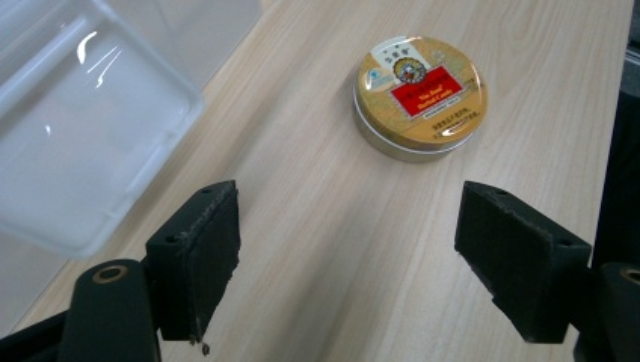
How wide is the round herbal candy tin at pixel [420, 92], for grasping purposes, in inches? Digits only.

2.8

